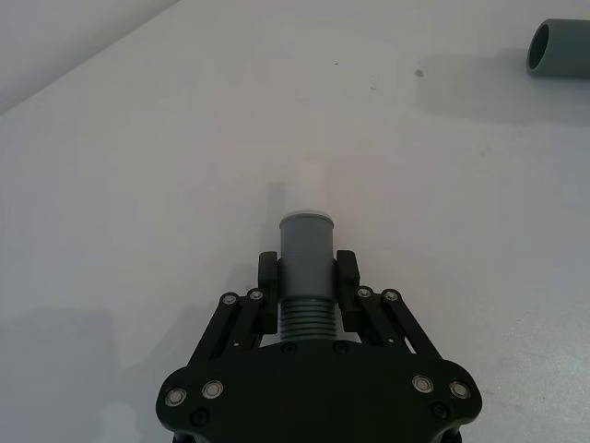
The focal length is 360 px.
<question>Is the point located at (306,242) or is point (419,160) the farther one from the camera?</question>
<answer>point (419,160)</answer>
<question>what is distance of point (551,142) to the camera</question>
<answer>approximately 0.205 m</answer>
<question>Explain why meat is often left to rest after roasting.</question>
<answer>Resting lets the juices settle back through the meat, so less is lost when it is carved.</answer>
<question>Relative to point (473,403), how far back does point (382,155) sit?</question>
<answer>approximately 0.102 m</answer>
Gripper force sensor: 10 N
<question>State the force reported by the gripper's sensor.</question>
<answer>The gripper force sensor reads 10 N.</answer>
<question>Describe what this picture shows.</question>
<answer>A black two-fingered gripper holds a grey cylindrical piece with a ridged section over a pale surface, with a grey hollow tube lying at the upper right.</answer>
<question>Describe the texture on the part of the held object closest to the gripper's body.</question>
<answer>It has a series of parallel ridges, like a screw thread.</answer>
